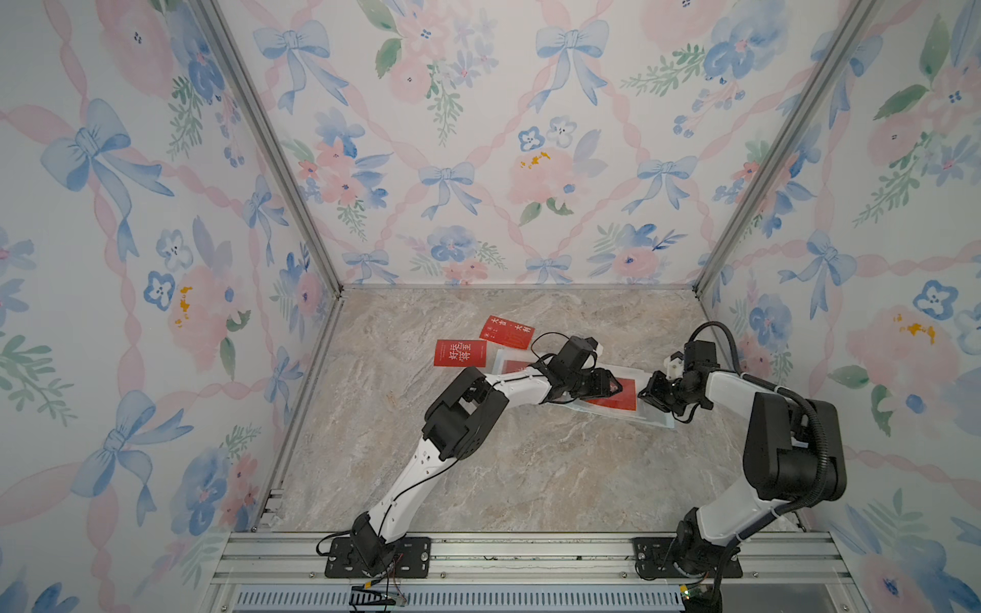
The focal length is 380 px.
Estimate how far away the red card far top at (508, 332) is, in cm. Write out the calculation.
Opposite edges: (484, 326), (532, 339)
True size ≈ 14.8 cm
Apparent size = √((532 − 484)² + (339 − 326)²) = 50 px
Distance = focal length × true size / apparent size = 380 × 14.8 / 50 = 112.5 cm
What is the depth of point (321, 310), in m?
1.195
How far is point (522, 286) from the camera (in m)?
1.251
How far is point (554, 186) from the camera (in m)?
1.009
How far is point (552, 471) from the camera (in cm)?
86.8
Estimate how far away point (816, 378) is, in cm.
82.2
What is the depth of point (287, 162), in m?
0.939
